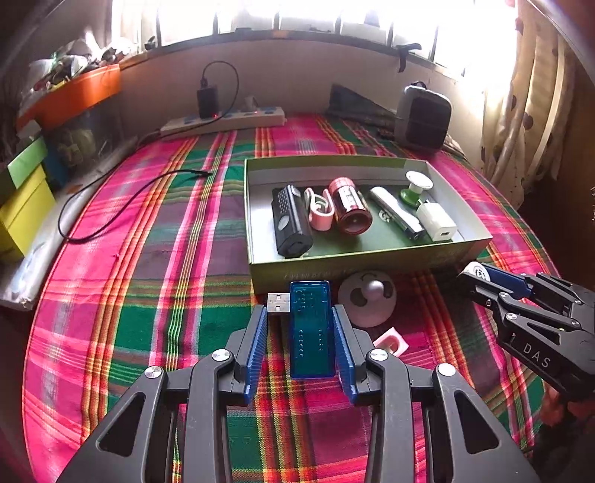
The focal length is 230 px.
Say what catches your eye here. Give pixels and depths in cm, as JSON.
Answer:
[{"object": "blue USB adapter", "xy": [311, 329], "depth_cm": 10.9}]

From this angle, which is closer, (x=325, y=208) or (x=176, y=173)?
(x=325, y=208)

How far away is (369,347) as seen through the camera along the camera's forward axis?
0.08m

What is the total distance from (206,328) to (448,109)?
514 millimetres

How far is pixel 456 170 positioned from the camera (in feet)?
1.18

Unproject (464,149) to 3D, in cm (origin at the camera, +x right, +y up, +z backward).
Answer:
(50.8, 31.2, -50.6)

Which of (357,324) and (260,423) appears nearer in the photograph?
(260,423)

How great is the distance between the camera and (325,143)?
342mm

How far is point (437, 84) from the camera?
1.378ft

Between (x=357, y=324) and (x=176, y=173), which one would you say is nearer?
(x=357, y=324)

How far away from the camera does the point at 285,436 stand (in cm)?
10.3

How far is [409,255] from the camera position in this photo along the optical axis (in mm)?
161

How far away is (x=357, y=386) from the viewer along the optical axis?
0.216 ft

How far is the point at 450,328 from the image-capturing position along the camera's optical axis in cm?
15.0

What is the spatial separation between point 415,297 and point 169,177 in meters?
0.32

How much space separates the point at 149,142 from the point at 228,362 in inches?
19.75

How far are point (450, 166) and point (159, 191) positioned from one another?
0.51 metres

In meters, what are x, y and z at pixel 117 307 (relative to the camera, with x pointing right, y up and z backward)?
(-0.151, -0.046, -0.146)
